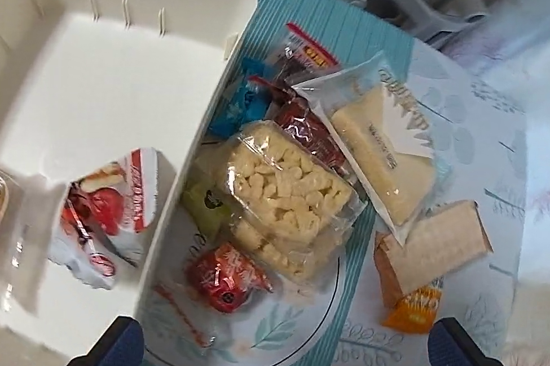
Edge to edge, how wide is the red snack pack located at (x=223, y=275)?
Approximately 0.04 m.
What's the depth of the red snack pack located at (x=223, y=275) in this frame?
Somewhere near 0.24 m.
